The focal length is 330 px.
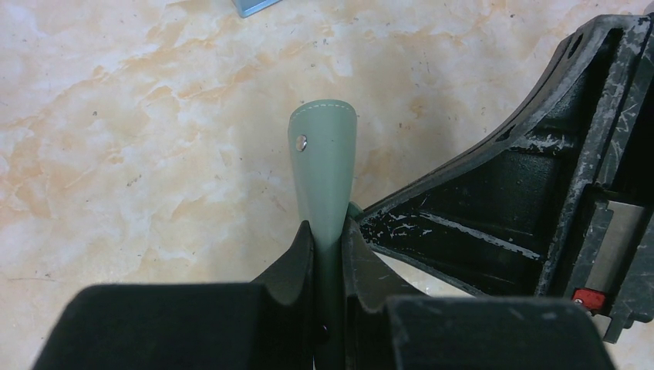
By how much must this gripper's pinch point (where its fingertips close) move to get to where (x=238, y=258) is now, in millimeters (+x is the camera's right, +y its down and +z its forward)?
(-52, 22, 36)

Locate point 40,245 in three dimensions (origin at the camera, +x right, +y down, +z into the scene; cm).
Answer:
(-15.1, 3.1, 17.0)

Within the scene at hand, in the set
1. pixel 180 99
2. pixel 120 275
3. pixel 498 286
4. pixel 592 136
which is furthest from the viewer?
pixel 180 99

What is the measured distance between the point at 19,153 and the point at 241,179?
0.381 ft

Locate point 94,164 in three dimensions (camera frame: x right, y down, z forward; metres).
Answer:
(-0.131, -0.011, 0.181)

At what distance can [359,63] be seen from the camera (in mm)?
218

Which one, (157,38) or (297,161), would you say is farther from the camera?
(157,38)

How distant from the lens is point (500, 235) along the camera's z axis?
0.124 metres

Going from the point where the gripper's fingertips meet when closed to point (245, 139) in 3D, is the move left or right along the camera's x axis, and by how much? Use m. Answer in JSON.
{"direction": "left", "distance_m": 0.051}

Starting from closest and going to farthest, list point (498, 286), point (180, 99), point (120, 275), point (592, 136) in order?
point (592, 136), point (498, 286), point (120, 275), point (180, 99)

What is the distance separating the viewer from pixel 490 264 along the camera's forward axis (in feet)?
0.431

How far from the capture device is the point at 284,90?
0.677 ft

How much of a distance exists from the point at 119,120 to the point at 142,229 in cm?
6.3

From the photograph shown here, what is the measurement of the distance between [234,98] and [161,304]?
0.184 metres

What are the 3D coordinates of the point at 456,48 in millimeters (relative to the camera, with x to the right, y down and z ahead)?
(87, -96, 233)

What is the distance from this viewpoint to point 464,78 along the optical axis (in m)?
0.230

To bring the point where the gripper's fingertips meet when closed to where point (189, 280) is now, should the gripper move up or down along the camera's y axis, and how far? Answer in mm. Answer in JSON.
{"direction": "down", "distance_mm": 32}

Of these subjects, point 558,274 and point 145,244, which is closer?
point 558,274

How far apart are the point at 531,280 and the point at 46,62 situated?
0.264 metres

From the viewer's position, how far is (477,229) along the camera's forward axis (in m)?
0.127

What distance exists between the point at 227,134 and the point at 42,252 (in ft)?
0.369

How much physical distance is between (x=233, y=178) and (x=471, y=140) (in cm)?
15.6

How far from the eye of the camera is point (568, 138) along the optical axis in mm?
106

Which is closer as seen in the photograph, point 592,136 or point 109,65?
point 592,136

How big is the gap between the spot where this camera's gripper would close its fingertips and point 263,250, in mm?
58

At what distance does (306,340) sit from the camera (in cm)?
7.5

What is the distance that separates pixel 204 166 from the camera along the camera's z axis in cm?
19.1
